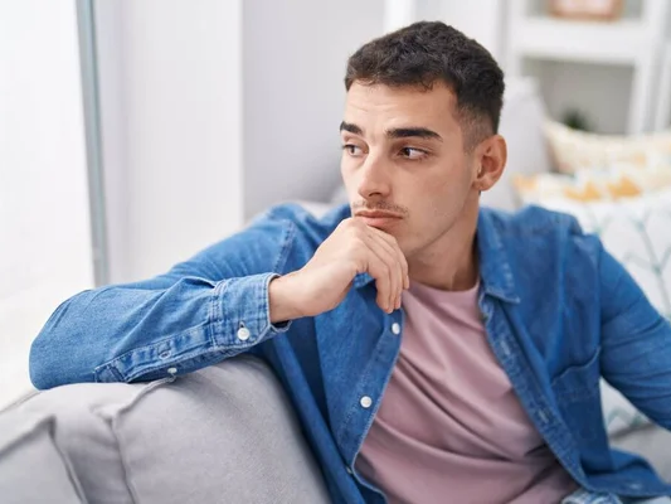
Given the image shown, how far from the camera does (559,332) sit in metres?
1.31

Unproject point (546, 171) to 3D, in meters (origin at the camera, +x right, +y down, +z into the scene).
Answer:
(0.61, -0.23, 2.25)

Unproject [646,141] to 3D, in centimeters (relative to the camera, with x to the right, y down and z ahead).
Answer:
(90, -32, 227)

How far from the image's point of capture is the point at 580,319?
4.33 feet

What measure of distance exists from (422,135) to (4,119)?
67 centimetres

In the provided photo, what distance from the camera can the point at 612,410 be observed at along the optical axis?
64.3 inches

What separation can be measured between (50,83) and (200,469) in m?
0.82

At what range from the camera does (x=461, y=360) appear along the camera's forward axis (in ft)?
4.15

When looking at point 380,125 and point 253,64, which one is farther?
point 253,64

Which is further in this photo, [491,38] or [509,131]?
[491,38]

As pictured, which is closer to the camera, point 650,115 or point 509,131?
point 509,131

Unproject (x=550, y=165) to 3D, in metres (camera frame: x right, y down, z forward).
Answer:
(0.63, -0.25, 2.28)

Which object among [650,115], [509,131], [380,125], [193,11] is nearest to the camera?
[380,125]

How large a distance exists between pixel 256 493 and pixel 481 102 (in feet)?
2.22

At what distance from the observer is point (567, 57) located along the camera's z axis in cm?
297

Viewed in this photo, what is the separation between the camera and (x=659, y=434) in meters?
1.66

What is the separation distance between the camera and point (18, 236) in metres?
1.32

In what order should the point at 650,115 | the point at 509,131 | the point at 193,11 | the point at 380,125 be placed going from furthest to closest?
the point at 650,115 → the point at 509,131 → the point at 193,11 → the point at 380,125

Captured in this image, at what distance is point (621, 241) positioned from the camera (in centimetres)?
173

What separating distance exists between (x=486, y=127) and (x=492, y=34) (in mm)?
1793

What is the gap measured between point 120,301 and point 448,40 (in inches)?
24.2

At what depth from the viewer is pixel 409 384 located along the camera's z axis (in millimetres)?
1210

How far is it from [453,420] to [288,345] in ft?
1.00
